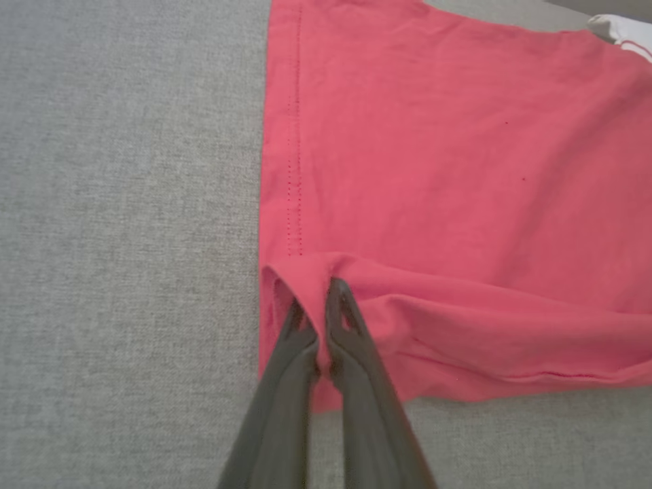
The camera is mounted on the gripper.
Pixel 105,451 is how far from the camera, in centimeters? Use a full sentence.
In camera coordinates, pixel 105,451 has a depth of 10.3cm.
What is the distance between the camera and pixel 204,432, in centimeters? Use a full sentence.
The distance between the lens and pixel 204,432 is 11.1cm.
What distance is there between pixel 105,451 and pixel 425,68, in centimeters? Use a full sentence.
The segment joining pixel 105,451 and pixel 425,68 has a length of 23.0cm.
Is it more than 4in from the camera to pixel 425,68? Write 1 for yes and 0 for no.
1
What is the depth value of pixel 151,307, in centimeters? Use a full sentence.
Pixel 151,307 lies at roughly 12.0cm from the camera.
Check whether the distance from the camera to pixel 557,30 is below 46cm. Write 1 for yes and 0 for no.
1
